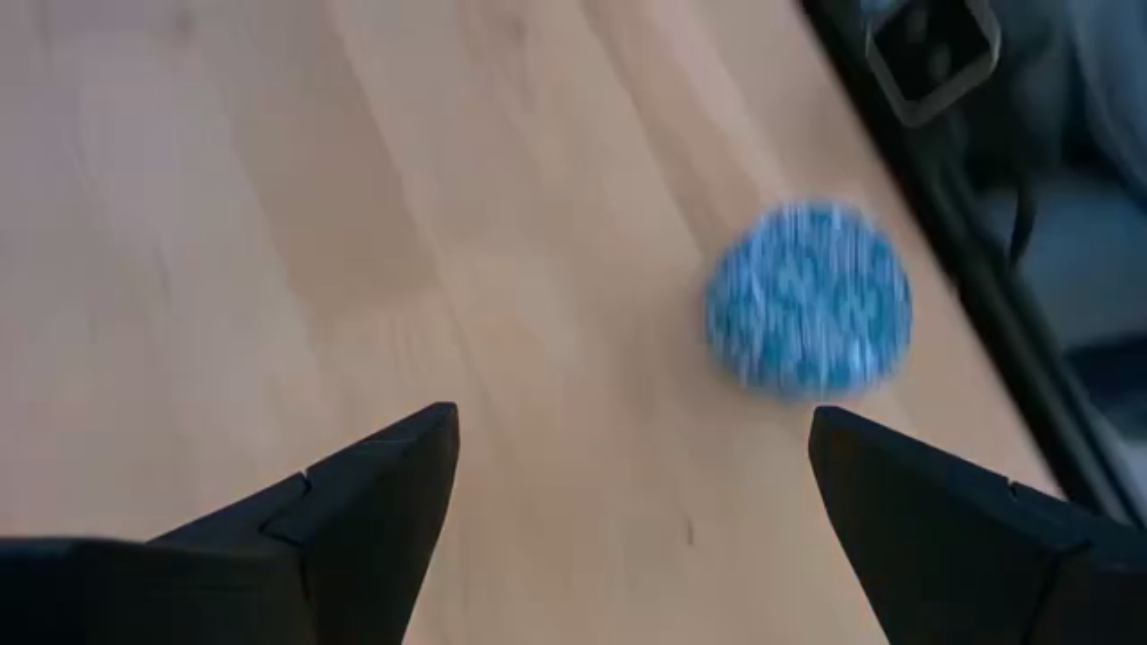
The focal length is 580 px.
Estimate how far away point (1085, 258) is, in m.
0.232
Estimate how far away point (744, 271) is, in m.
0.185
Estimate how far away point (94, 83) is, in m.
0.197
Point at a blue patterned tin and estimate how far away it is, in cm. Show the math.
Pixel: (809, 300)
Edges: (705, 302), (911, 302)
Size in the image = 911 - 705 = 206 px
Physical size ≈ 6.3 cm
Depth = focal length · physical size / size in the image = 580 · 6.3 / 206 = 17.7 cm
